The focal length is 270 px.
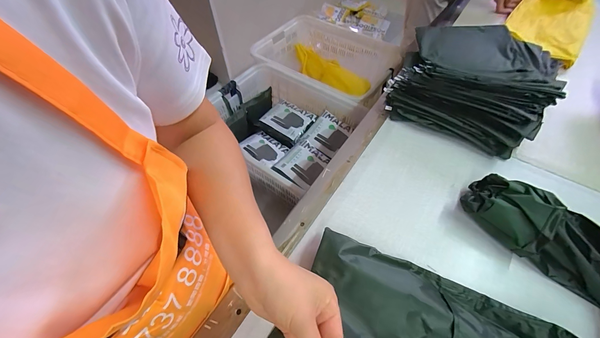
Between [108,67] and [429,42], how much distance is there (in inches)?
33.07

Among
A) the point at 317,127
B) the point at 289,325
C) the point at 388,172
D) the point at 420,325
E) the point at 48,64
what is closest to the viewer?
the point at 48,64

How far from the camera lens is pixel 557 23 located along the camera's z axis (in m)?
0.906

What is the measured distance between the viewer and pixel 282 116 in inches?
57.31

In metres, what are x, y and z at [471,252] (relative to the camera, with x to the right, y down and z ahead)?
(0.308, 0.150, 0.483)

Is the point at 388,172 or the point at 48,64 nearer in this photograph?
the point at 48,64

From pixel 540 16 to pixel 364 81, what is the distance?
2.606 feet

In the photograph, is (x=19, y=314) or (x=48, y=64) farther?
(x=19, y=314)

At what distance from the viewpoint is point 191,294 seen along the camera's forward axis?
343 millimetres

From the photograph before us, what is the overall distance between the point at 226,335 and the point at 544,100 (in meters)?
0.771

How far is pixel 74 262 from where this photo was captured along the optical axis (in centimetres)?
18.6

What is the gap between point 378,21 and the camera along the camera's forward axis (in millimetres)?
2225

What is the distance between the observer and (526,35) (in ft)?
2.837

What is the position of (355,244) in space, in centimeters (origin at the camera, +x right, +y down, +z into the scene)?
(9.1, 12.4, 44.0)

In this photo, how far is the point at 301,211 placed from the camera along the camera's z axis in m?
0.529

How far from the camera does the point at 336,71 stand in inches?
64.26

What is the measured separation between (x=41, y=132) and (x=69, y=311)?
0.132 meters

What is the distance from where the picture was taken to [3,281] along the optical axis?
6.10 inches

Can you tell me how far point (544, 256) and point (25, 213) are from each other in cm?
65.3

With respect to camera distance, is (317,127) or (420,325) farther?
(317,127)

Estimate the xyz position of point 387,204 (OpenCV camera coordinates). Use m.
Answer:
(0.176, 0.073, 0.543)

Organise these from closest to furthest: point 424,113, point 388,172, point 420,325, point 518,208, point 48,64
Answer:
point 48,64, point 420,325, point 518,208, point 388,172, point 424,113

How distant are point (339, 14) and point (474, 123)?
195.0 centimetres
